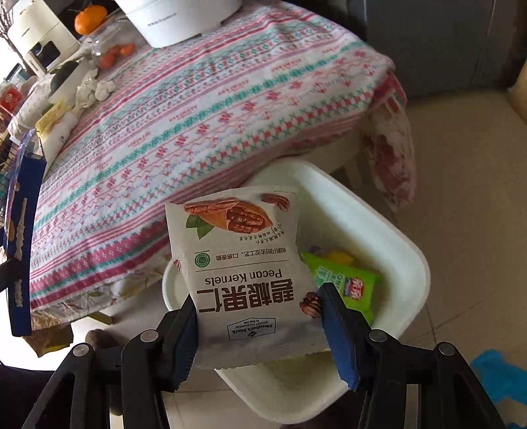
Depth-wise, which is further back, the white bin at (290, 390) or the white pecan packet?
Options: the white pecan packet | the white bin
Answer:
the white bin
The white pecan packet less wide than 9 centimetres?
Options: Yes | No
Answer:
Yes
Next, the distance between the green snack bag at (354, 283) and the white bin at (290, 390).
Options: 35.5 centimetres | 16.2 centimetres
Answer:
16.2 centimetres
From this vantage point, how far off is the green snack bag?
Options: 61.0 centimetres | 30.8 centimetres
Answer:
30.8 centimetres
